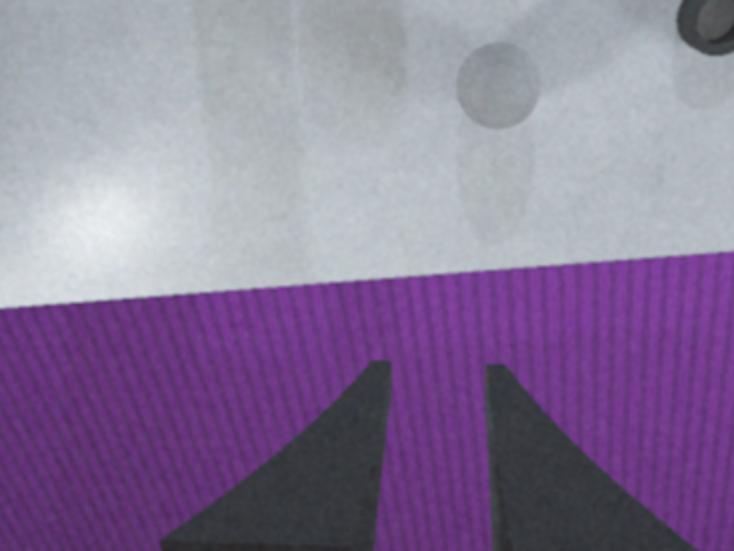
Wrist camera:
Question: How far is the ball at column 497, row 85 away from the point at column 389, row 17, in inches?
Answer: 3.8 in

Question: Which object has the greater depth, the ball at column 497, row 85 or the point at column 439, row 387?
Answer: The point at column 439, row 387

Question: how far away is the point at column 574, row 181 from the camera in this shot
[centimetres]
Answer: 45.8 cm

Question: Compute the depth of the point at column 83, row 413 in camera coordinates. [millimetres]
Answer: 1603 mm

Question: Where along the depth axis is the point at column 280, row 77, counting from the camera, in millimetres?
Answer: 451 mm

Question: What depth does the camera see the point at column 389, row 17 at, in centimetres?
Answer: 41.9 cm

